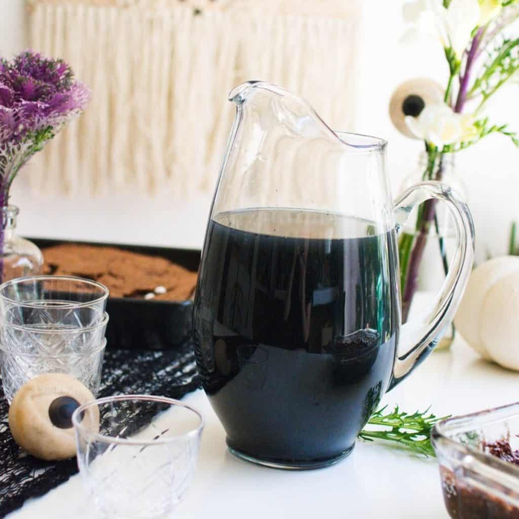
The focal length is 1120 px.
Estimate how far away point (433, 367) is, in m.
0.970
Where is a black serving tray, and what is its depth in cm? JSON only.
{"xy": [145, 312], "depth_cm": 94.5}
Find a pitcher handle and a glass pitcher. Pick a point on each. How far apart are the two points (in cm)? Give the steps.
Pitcher handle: at (452, 285), depth: about 77.2 cm
Glass pitcher: at (307, 284), depth: about 69.9 cm
Difference across the image: about 10.3 cm
Depth difference = 77.2 - 69.9 = 7.3 cm
Distance = sqrt(difference across the image^2 + depth difference^2) = sqrt(10.3^2 + 7.3^2) = 12.6 cm
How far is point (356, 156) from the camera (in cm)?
71.8
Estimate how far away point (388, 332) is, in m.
0.733
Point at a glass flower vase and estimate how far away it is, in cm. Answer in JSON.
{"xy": [433, 237], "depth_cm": 100.2}
